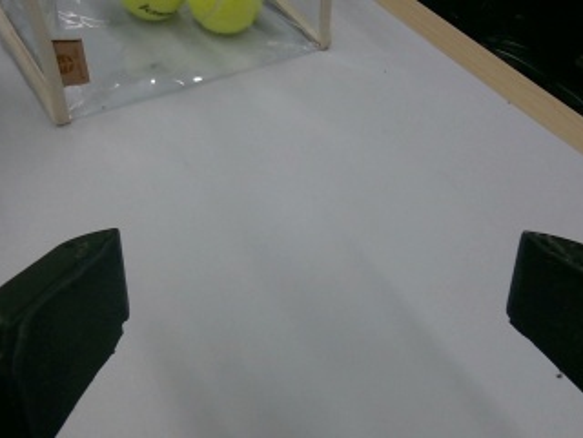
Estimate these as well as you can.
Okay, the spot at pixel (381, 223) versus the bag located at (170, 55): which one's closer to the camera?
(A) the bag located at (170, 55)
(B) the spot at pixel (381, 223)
(B)
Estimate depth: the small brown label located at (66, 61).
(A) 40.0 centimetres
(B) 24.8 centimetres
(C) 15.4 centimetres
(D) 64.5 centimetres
(B)
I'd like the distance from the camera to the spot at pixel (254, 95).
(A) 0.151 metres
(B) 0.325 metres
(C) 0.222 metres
(B)
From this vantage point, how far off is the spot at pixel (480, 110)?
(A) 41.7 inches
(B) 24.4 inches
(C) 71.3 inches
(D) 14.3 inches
(D)
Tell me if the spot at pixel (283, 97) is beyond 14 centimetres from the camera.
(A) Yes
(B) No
(A)
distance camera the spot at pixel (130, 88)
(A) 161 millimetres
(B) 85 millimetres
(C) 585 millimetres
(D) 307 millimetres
(D)
